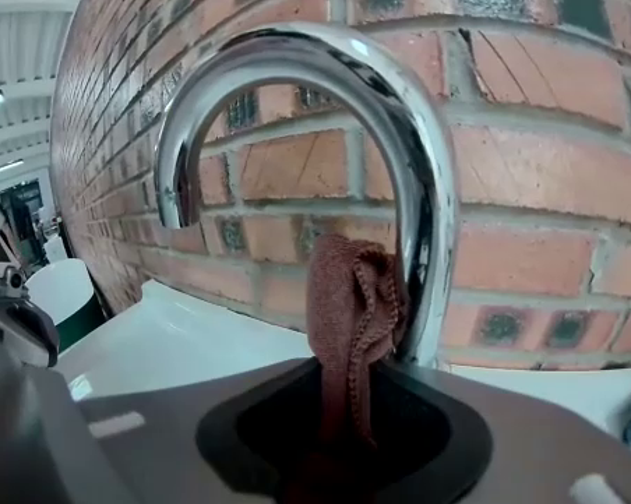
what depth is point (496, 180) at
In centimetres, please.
9.8 centimetres
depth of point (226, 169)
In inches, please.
7.8 inches
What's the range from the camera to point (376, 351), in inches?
3.4 inches
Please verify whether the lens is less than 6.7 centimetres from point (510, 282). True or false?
false
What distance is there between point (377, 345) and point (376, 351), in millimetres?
3 millimetres
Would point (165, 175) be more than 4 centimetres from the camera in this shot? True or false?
true
